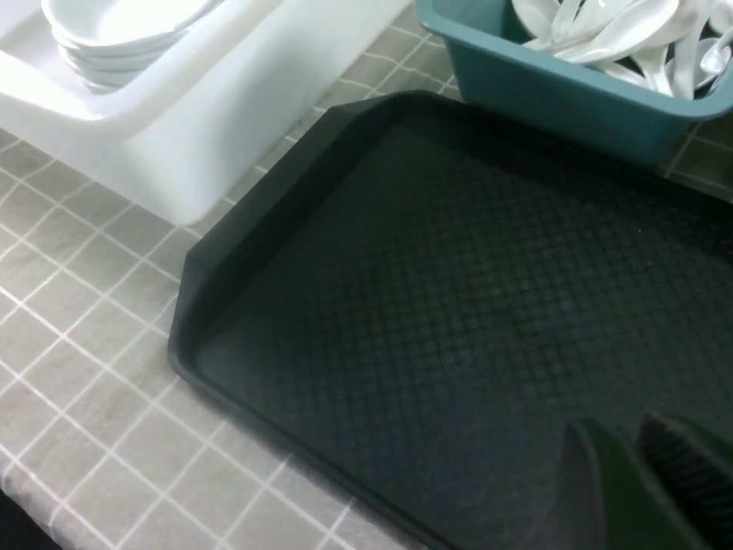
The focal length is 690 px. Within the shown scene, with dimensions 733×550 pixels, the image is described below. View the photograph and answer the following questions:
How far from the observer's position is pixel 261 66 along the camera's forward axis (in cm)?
50.2

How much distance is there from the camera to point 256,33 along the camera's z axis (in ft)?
1.56

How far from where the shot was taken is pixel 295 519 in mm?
400

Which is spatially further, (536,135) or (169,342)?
(536,135)

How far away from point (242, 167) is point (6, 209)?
0.651ft

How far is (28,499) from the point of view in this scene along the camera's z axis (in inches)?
16.86

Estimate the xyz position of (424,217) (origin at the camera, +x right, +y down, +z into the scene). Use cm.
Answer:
(4.3, -4.3, 51.2)

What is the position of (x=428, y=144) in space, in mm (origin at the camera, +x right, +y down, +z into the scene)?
(49, -103, 552)

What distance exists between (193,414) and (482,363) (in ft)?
0.62

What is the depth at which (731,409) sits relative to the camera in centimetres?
40.6

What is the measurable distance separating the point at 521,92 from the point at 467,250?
124 millimetres

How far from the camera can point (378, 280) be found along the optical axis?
0.48 metres

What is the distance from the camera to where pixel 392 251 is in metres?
0.50

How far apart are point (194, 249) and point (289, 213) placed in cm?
7.3

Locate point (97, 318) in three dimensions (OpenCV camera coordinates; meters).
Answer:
(-0.193, 0.031, 0.498)

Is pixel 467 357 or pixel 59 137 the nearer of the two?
pixel 467 357

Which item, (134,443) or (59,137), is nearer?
(134,443)

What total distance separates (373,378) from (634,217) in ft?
0.72

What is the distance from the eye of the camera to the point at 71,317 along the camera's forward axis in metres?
0.50

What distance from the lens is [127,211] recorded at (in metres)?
0.55

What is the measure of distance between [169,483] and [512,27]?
444 millimetres
